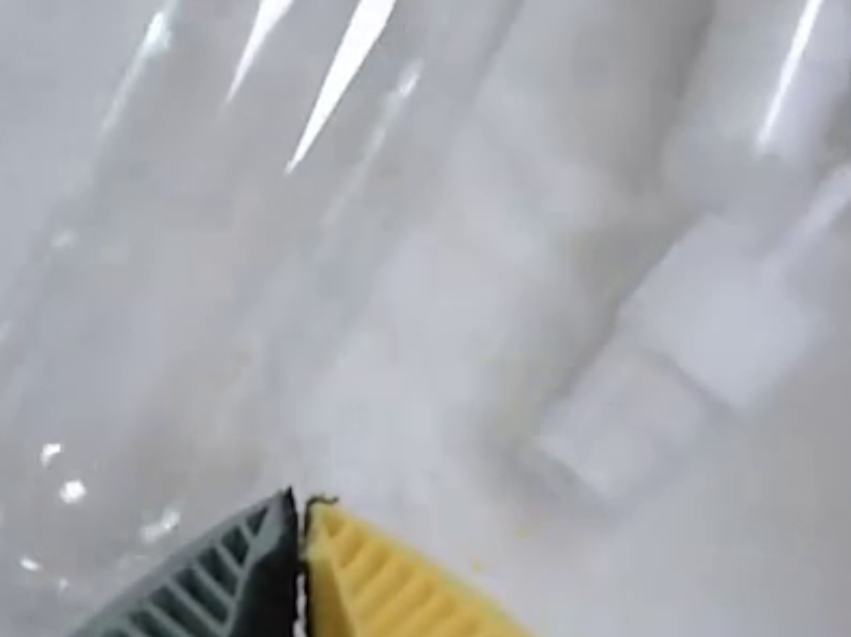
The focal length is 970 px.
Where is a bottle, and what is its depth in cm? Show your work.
Position in the image: (322, 35)
Opposite edges: (88, 186), (342, 325)
Apparent span = √((342 - 88)² + (325 - 186)²) = 290 px
Real span ≈ 4.3 cm
Depth = focal length × real span / apparent span = 970 × 4.3 / 290 = 14.4 cm
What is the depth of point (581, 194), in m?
0.14
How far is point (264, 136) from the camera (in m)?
0.14
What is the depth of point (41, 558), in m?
0.15
